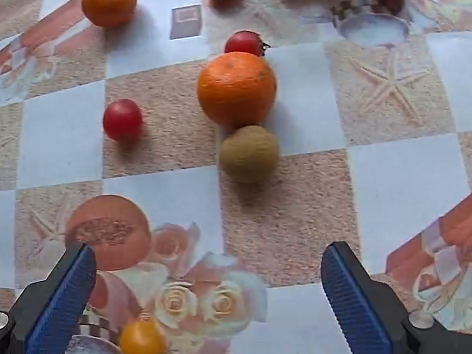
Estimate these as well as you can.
> Does the width of the kiwi exceed 6.4 centimeters?
1: No
2: Yes
1: No
> How far does the camera sit from the yellow tomato?
1: 7.3 centimeters
2: 15.1 centimeters
2: 15.1 centimeters
